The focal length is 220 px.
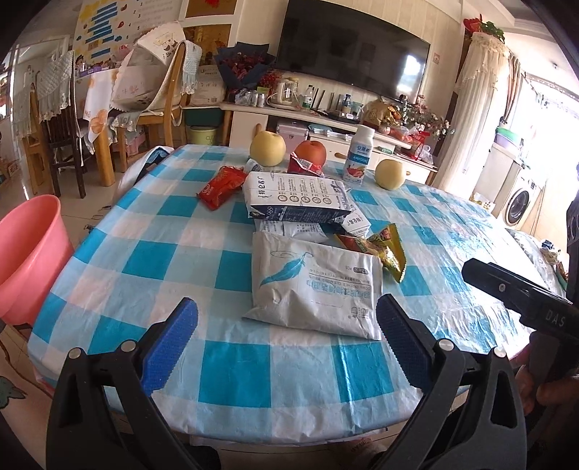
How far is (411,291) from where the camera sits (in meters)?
0.26

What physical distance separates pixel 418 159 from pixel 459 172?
415 millimetres

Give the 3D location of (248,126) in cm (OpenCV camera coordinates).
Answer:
(-26.1, -76.6, 140.6)

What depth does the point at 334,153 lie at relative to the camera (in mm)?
1528

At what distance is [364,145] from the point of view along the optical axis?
0.44m

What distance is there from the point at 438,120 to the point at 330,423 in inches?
85.59

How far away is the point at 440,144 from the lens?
156.2cm

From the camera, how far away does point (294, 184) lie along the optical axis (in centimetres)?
28.2

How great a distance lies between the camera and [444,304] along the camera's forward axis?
0.24 m

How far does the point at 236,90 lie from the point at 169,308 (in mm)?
1593

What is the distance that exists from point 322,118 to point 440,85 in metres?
1.31

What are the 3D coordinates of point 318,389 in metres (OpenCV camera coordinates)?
(0.027, 0.126, 0.150)

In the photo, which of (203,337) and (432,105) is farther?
(432,105)

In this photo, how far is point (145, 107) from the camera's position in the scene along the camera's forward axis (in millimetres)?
1077

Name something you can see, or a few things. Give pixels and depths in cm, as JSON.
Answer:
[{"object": "white feather-print packet", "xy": [318, 285], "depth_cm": 20.9}, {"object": "bench", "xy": [119, 303], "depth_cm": 16.8}]

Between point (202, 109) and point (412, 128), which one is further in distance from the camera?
point (412, 128)

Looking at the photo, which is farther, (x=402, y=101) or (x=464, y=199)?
(x=402, y=101)

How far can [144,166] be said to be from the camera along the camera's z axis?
15.37 inches
